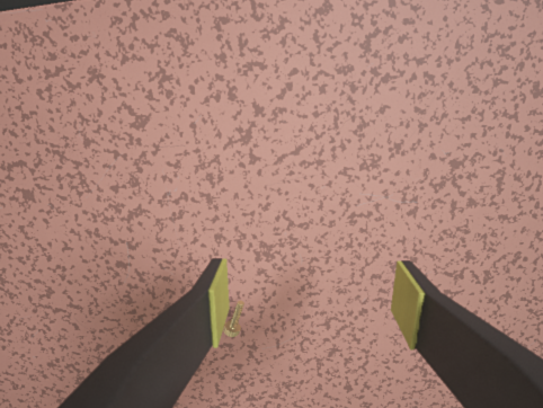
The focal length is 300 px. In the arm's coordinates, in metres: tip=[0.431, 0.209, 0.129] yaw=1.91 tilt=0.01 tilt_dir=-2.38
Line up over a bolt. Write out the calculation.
Bolt: pixel (233, 324)
Spot straight below the gripper: (303, 219)
Gap right in the image ≈ -0.047 m
Gap up in the image ≈ -0.077 m
Image right, in the arm's axes = (cos(yaw), sin(yaw)) = (cos(1.91), sin(1.91)) = (-0.333, 0.943)
Image up, in the arm's axes = (-sin(yaw), cos(yaw)) = (-0.943, -0.333)
Move = gap right · image right + gap up · image up = -0.047 · (-0.333, 0.943) + (-0.077) · (-0.943, -0.333) = (0.088, -0.019) m
Target = tip + move = (0.431, 0.209) + (0.088, -0.019) = (0.519, 0.190) m
Length of the move = √(0.088² + (-0.019)²) = 0.090 m
Lined up to begin with (within 0.02 m)? 0.090 ≥ 0.02, so no
